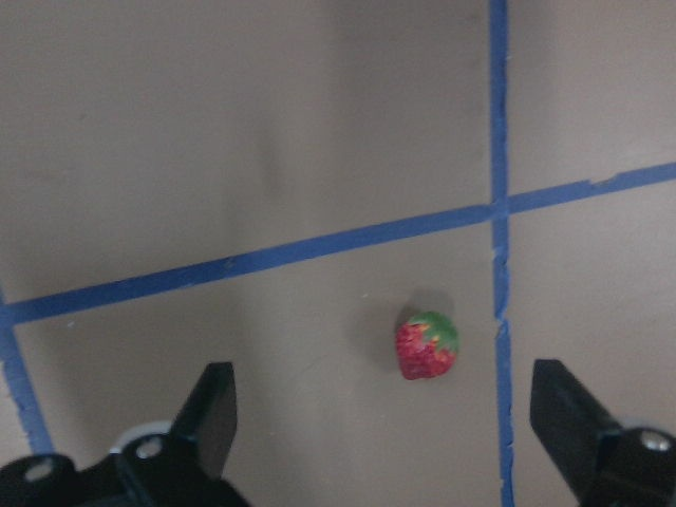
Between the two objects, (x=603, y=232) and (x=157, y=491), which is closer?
(x=157, y=491)

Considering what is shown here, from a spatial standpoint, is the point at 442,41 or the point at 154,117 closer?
the point at 154,117

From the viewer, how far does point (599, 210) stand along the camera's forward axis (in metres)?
0.272

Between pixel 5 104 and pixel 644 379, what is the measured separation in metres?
0.374

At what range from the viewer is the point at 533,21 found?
235 millimetres

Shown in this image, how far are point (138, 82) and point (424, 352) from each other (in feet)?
0.568

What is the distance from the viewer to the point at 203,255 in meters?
0.226

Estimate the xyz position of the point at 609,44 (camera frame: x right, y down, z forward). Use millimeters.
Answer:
(133, -104, 248)

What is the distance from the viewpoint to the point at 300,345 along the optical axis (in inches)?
9.81

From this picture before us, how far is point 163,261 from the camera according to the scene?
0.729ft

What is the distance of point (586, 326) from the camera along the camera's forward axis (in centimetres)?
29.2

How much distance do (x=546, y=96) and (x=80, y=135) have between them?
0.707 ft

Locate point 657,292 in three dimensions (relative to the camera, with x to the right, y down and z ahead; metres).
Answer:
(0.188, 0.024, 0.298)

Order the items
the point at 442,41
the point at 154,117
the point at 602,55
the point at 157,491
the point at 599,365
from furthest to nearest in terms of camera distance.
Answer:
the point at 599,365 > the point at 602,55 > the point at 442,41 > the point at 154,117 > the point at 157,491

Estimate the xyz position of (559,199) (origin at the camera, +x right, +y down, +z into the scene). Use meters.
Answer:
(0.114, -0.028, 0.264)

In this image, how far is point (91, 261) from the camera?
0.215 meters

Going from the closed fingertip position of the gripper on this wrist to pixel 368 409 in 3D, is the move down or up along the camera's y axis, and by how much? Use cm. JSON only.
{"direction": "down", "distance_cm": 4.7}

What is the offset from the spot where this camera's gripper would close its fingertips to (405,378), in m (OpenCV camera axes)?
(0.021, 0.030, 0.110)

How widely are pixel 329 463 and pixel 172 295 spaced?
0.417ft

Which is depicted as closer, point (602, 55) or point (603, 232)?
point (602, 55)

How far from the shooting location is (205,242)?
22.4 centimetres

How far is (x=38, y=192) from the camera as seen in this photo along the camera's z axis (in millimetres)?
203

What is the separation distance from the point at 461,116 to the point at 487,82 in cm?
2.0

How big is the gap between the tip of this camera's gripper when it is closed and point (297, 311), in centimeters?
9.2

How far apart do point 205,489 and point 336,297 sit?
0.168m

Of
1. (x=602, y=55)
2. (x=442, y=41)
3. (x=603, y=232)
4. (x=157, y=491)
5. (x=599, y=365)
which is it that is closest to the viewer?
(x=157, y=491)

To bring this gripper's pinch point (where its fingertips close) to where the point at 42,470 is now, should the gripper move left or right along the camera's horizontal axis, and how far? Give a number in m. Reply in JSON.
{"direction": "left", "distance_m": 0.068}
